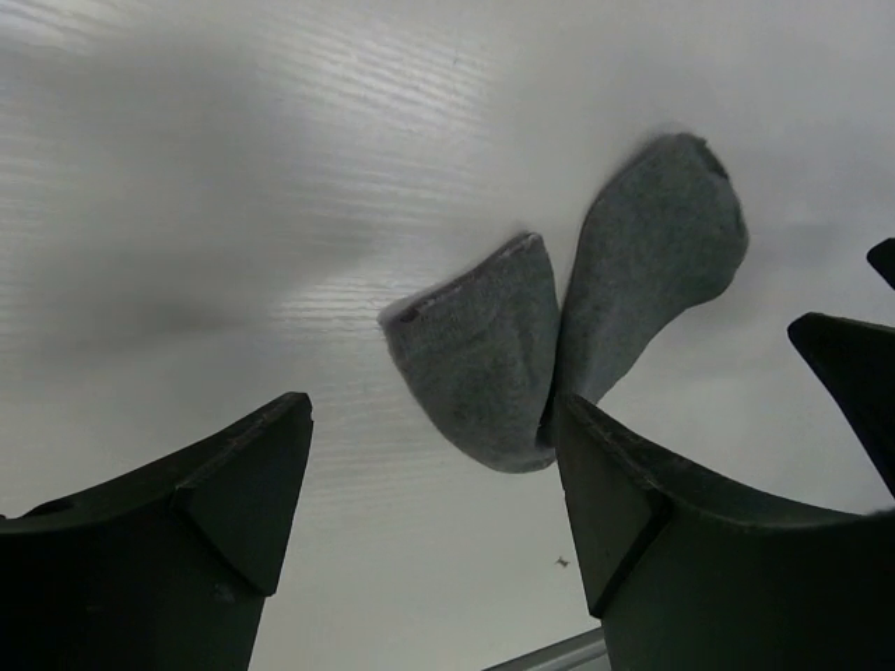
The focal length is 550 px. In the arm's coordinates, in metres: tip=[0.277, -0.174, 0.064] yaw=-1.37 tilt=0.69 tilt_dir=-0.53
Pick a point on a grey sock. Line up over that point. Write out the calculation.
Grey sock: at (470, 343)
Spot straight below the gripper: (358, 335)
Error right in the picture ~ 0.045 m
Error up in the picture ~ -0.011 m
Picture right, in the arm's axes = (cos(yaw), sin(yaw)) = (cos(-1.37), sin(-1.37)) = (0.199, -0.980)
Picture up, in the arm's axes = (-sin(yaw), cos(yaw)) = (0.980, 0.199)
Move = error right * picture right + error up * picture up = 0.045 * (0.199, -0.980) + (-0.011) * (0.980, 0.199) = (-0.002, -0.046) m
Goal = tip + move = (0.277, -0.174) + (-0.002, -0.046) = (0.275, -0.220) m
Length of the move = sqrt((-0.002)**2 + (-0.046)**2) = 0.046 m
Lined up before moving (within 0.02 m)? 0.046 >= 0.02, so no
